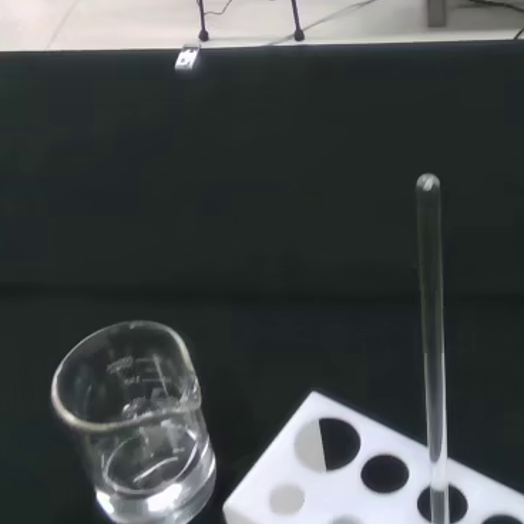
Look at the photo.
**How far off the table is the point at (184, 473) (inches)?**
1.4

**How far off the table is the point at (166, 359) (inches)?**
3.1

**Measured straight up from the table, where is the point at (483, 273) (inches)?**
0.0

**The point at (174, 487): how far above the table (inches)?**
1.3

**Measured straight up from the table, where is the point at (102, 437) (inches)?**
3.5

